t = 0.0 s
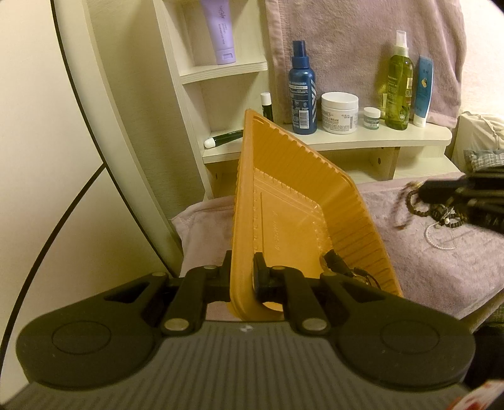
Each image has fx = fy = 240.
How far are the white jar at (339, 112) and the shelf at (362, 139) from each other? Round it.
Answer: 6 centimeters
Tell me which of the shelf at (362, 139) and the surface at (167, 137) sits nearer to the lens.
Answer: the shelf at (362, 139)
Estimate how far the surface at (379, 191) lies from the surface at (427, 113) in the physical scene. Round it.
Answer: 21 centimeters
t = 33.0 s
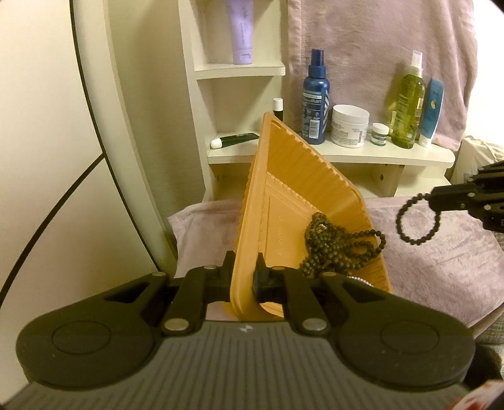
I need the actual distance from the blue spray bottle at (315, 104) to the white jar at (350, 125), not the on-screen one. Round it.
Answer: 6 centimeters
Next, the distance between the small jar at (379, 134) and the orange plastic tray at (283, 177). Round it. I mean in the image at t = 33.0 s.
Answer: 19 centimeters
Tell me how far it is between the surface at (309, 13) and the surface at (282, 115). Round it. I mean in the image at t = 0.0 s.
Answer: 19 centimeters
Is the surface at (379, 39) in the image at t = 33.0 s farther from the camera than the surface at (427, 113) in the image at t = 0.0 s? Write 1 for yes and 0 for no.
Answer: 0
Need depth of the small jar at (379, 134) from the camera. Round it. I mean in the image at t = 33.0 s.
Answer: 34 centimeters
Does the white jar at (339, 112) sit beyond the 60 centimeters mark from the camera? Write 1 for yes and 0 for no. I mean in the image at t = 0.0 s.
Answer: 0
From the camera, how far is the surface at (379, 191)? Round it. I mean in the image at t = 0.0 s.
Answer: 37 centimeters
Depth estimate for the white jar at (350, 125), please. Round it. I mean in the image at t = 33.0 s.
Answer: 32 centimeters
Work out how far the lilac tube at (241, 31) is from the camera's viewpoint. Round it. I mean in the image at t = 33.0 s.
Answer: 25 centimeters
